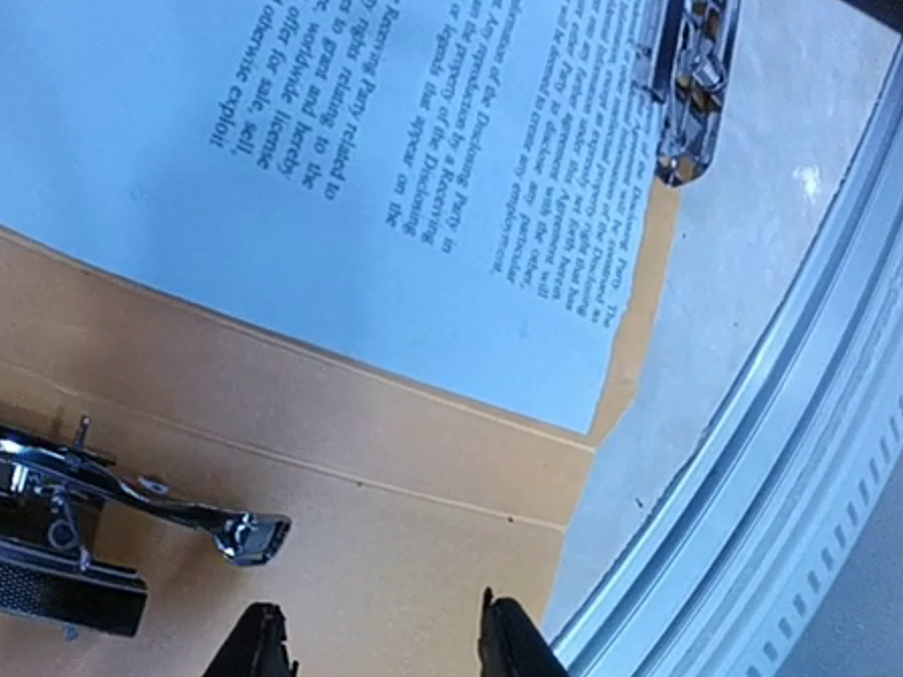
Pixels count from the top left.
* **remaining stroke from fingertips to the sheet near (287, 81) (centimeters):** 6.7
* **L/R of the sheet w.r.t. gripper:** left
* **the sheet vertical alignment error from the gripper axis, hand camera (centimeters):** 6.3 up
